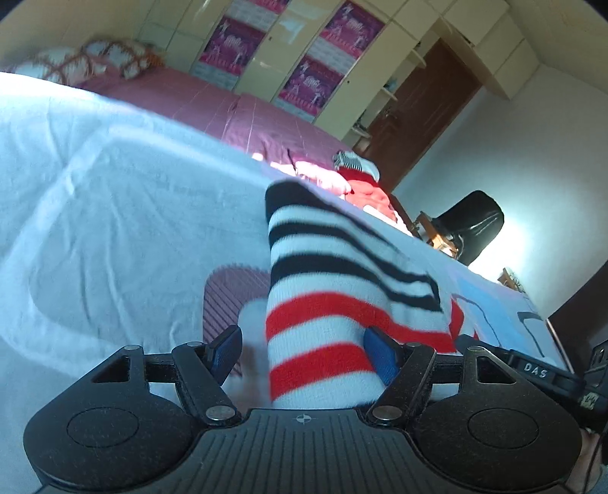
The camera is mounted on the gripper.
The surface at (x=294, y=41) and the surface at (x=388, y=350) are 249 cm apart.
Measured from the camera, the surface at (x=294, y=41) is 179 cm away.
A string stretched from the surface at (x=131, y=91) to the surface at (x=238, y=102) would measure 64 cm.
